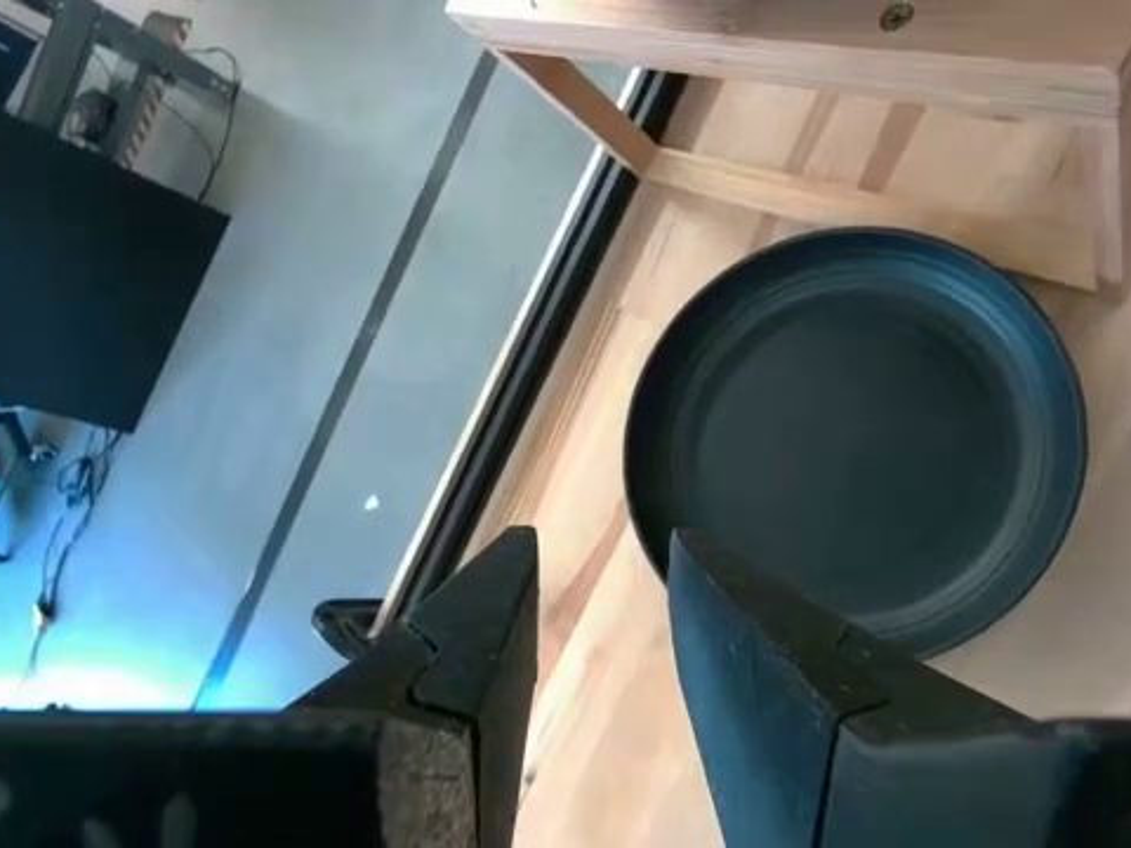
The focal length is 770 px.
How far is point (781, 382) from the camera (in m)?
0.37
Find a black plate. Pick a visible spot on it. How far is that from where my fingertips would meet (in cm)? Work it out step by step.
Where the fingertips would meet: pixel (613, 563), depth ~ 11.0 cm
Black plate: pixel (858, 420), depth ~ 34.6 cm
Forward = object depth - fingertip depth = 34.6 - 11.0 = 23.6 cm
Right of the fingertips ~ 13.4 cm
Down from the fingertips ~ -2.4 cm
Distance = sqrt(forward**2 + right**2 + down**2) = sqrt(23.6**2 + 13.4**2 + (-2.4)**2) = 27.2 cm
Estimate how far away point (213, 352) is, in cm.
244.0
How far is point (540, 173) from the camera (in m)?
1.70
